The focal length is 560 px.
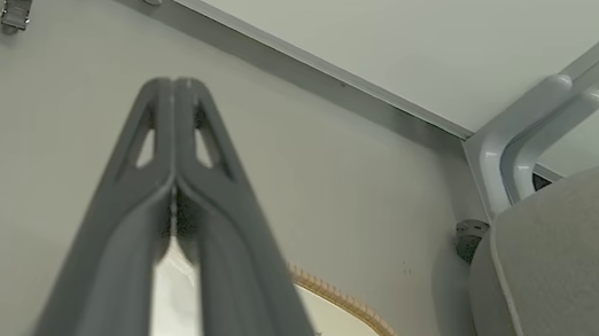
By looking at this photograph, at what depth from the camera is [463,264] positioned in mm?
912

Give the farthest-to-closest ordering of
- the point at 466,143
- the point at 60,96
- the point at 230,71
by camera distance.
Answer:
the point at 466,143 → the point at 230,71 → the point at 60,96

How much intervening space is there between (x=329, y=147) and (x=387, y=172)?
0.336 ft

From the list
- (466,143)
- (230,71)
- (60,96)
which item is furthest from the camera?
(466,143)

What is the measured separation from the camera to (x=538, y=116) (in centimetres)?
95.2

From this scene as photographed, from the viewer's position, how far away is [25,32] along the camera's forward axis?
25.81 inches

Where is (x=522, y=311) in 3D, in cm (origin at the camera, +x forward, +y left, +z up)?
(70.8, -23.3, -14.9)

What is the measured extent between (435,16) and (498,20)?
8.4 centimetres

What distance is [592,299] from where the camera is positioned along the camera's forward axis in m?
0.65

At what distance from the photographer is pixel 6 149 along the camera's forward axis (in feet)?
1.84

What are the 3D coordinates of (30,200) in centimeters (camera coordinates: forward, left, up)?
(55.1, 27.4, -3.8)

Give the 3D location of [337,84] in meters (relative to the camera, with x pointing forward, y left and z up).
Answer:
(0.992, -0.066, 0.145)

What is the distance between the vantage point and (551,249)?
0.70m

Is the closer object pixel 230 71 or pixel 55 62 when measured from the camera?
pixel 55 62

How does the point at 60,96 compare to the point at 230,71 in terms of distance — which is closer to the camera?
the point at 60,96

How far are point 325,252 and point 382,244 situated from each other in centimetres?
10.6

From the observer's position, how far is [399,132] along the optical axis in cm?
101.3

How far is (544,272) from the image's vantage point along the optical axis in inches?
27.64

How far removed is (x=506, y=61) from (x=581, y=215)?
0.28 meters

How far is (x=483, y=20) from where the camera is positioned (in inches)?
32.60

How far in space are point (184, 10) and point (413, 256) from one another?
49.0 cm

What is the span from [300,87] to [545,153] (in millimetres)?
420

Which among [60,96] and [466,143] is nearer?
[60,96]
